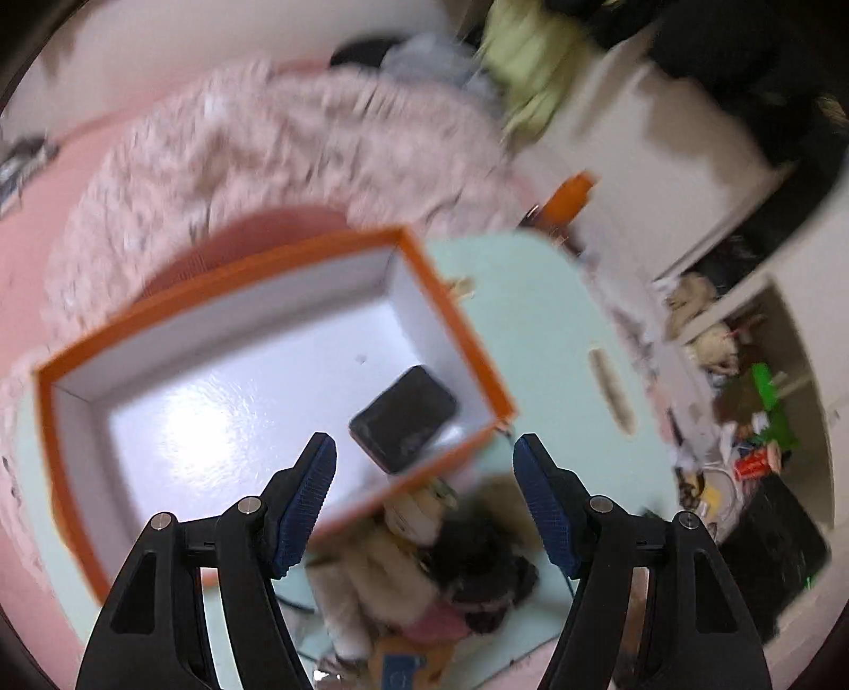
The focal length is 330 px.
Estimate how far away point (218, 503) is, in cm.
14.9
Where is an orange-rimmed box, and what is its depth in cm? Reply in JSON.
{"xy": [178, 408], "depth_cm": 15.7}
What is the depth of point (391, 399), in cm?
17.6
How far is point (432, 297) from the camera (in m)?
0.185
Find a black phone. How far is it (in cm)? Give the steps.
Position in the image: (393, 430)
Edges: (368, 453), (443, 386)
Size in the image = √((443 − 368)² + (453 − 386)²) = 101 px
Physical size ≈ 5.7 cm
Depth = focal length × physical size / size in the image = 330 × 5.7 / 101 = 18.6 cm
